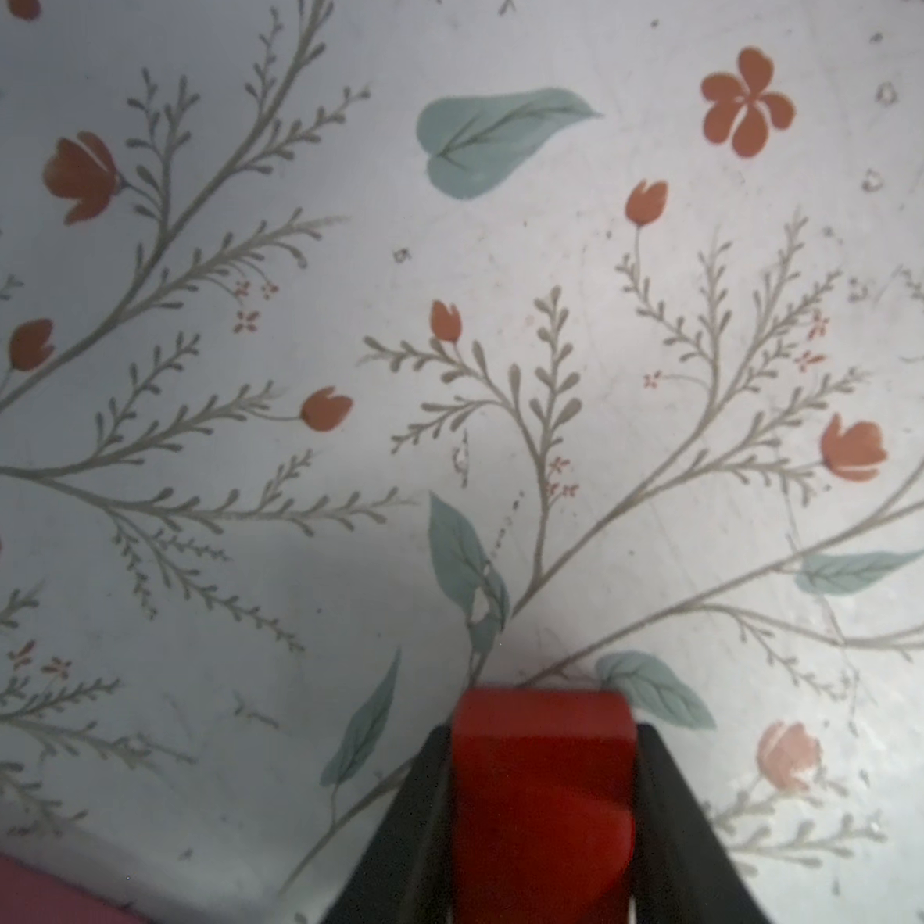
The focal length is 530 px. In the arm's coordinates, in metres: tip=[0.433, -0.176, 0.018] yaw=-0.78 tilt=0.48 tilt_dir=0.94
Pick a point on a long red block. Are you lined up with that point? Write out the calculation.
Long red block: at (546, 750)
Spot straight below the gripper: (537, 751)
Gap right in the picture: about 0.002 m
Gap up in the picture: about 0.008 m
Picture right, in the arm's axes = (cos(yaw), sin(yaw)) = (cos(-0.78), sin(-0.78)) = (0.711, -0.703)
Picture up, in the arm's axes = (-sin(yaw), cos(yaw)) = (0.703, 0.711)
Move = gap right * picture right + gap up * picture up = 0.002 * (0.711, -0.703) + 0.008 * (0.703, 0.711) = (0.007, 0.004) m
New position = tip + move = (0.433, -0.176) + (0.007, 0.004) = (0.440, -0.172) m
Distance to move = sqrt(0.007^2 + 0.004^2) = 0.008 m
Lined up (within 0.02 m)? 0.008 < 0.02, so yes
